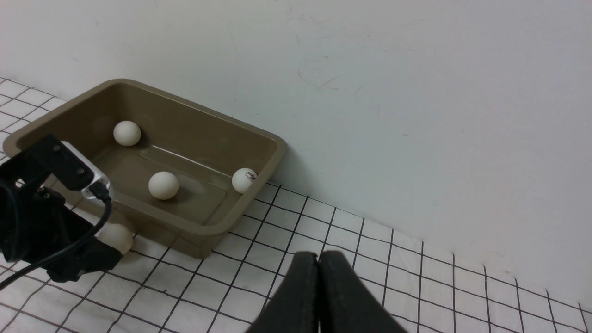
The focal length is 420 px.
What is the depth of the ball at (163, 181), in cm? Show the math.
True span: about 4.0 cm
Edges: (163, 171), (163, 199)
Span in pixels = 199 - 171 = 28 px
Distance = focal length * true span / span in pixels = 420 * 4.0 / 28 = 60.0 cm
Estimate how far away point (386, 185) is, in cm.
61.8
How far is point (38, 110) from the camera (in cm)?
70.7
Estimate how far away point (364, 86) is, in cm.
53.3
